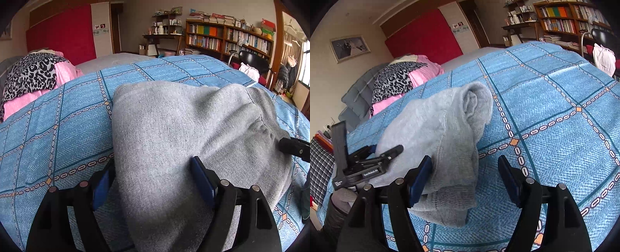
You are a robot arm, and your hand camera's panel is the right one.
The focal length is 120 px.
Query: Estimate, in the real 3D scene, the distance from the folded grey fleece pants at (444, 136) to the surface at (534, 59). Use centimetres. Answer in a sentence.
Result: Going straight from the folded grey fleece pants at (444, 136) to the surface at (534, 59) covers 37.8 centimetres.
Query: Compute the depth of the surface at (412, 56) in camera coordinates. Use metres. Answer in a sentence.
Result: The surface at (412, 56) lies at roughly 1.667 metres from the camera.
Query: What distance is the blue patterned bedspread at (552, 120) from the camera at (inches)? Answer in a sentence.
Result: The camera is separated from the blue patterned bedspread at (552, 120) by 5.5 inches.
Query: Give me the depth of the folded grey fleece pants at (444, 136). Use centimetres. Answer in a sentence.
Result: The range from the camera to the folded grey fleece pants at (444, 136) is 13.6 centimetres.
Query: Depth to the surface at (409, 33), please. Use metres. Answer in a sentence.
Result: Measured from the camera, the surface at (409, 33) is 2.270 metres away.
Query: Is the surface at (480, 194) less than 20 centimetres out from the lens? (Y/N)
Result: Y
